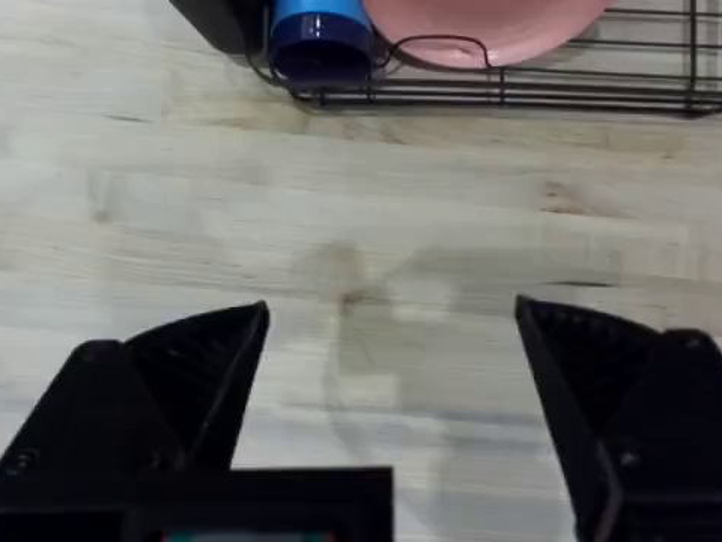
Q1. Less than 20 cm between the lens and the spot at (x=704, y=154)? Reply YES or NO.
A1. NO

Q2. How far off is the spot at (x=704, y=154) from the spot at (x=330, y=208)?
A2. 31.4 cm

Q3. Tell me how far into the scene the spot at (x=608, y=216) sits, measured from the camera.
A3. 44.5 cm

